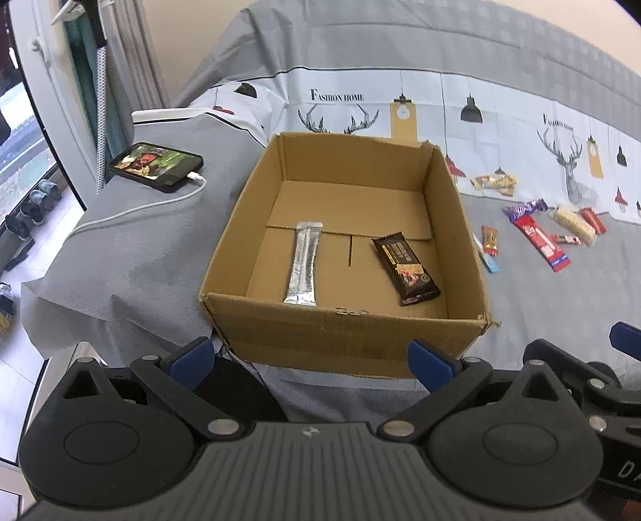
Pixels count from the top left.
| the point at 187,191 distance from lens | 34.9 centimeters |
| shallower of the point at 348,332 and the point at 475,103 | The point at 348,332 |
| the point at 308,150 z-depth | 49.3 centimeters |
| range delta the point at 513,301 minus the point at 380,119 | -22.6 centimeters |
